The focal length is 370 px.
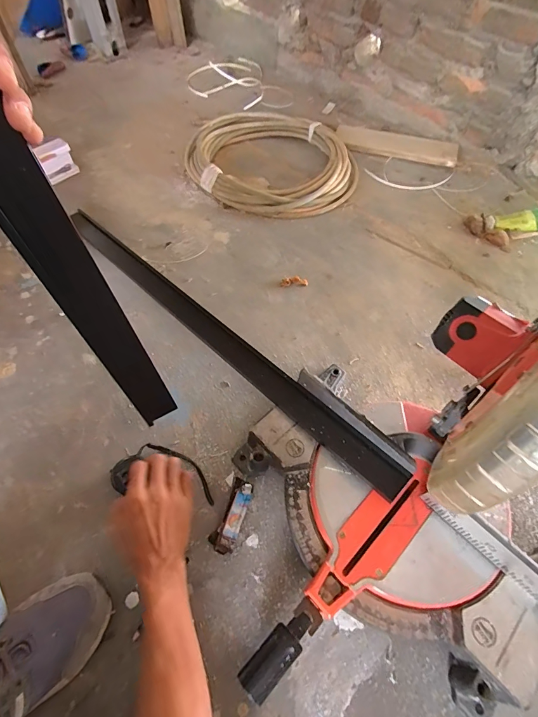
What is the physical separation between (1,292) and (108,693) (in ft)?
2.388

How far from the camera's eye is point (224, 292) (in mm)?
784

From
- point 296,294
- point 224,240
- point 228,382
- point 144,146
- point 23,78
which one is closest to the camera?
point 228,382

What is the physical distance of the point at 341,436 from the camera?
20.47 inches

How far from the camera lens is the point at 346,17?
3.483 ft

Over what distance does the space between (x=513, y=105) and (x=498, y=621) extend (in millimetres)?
1121

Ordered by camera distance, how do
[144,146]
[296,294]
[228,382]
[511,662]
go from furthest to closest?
1. [144,146]
2. [296,294]
3. [228,382]
4. [511,662]

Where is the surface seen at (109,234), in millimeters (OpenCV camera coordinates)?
(-377, -293, 864)

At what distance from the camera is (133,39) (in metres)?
1.390

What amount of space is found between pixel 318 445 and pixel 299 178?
0.774m

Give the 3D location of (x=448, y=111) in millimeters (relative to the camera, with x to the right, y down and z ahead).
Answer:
(500, -687, 1016)

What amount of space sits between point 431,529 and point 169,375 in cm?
48.3

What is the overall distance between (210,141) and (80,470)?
0.906m

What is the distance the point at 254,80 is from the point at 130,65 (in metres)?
0.472

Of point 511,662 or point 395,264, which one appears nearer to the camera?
point 511,662

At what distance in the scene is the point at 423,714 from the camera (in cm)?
44.0

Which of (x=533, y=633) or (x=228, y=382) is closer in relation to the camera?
(x=533, y=633)

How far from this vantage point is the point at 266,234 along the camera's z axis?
872mm

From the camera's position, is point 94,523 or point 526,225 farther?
point 526,225

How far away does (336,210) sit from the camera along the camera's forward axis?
912mm

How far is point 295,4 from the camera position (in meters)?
1.116

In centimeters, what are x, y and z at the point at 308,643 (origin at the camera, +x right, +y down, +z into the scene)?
(5.0, 36.9, 47.2)

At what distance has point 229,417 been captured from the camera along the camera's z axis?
63.6cm
